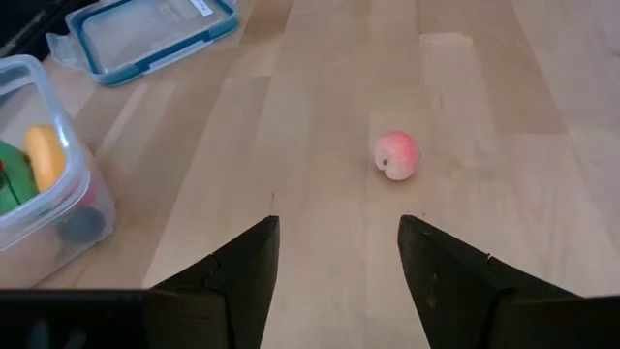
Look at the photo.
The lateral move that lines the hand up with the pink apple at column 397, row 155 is 4.4 cm right.
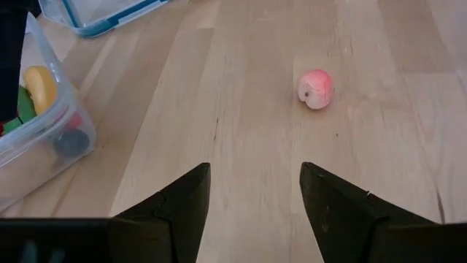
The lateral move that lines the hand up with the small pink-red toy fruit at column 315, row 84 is 5.4 cm right.
